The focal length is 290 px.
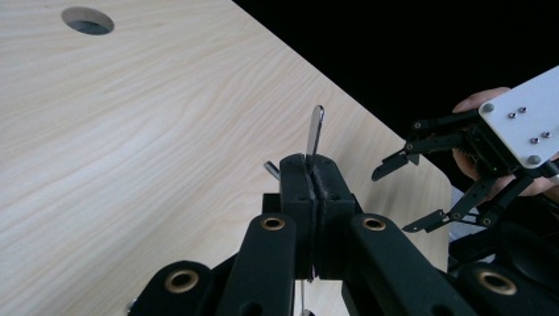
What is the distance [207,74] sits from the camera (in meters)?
0.361

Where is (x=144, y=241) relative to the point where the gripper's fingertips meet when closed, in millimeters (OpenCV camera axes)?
(-114, 57, 106)

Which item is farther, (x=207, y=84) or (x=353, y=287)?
(x=207, y=84)

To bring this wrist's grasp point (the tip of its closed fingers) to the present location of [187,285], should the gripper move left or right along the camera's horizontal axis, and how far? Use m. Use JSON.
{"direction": "left", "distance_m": 0.027}

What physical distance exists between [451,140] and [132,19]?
39.1cm

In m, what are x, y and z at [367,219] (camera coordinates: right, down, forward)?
(0.022, 0.016, 0.073)

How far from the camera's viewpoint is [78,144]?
0.784 ft

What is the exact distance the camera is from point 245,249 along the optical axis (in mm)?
62

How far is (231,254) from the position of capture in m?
0.245

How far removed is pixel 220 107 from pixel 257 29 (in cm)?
21.3

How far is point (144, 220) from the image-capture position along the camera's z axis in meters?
0.229

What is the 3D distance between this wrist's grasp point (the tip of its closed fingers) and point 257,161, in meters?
0.208

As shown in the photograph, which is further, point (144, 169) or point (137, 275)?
point (144, 169)

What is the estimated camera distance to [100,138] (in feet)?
0.822

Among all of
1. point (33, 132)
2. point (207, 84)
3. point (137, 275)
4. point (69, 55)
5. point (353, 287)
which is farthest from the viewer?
point (207, 84)

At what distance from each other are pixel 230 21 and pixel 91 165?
32.3 centimetres

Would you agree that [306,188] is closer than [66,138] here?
Yes

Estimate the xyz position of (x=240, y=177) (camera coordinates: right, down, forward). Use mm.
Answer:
(-40, 19, 296)

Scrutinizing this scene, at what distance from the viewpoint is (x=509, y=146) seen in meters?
0.204

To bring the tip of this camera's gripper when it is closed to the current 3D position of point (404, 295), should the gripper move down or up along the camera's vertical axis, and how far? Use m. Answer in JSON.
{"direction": "down", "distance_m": 0.016}

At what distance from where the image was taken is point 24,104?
23.7 centimetres

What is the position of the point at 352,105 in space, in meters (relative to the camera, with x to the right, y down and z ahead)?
(0.122, -0.087, 0.477)

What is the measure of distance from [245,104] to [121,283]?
0.235 meters

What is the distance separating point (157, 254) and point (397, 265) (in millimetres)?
207

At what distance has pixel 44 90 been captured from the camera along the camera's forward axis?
9.94 inches

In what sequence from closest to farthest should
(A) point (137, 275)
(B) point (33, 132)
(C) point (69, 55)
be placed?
(A) point (137, 275) → (B) point (33, 132) → (C) point (69, 55)
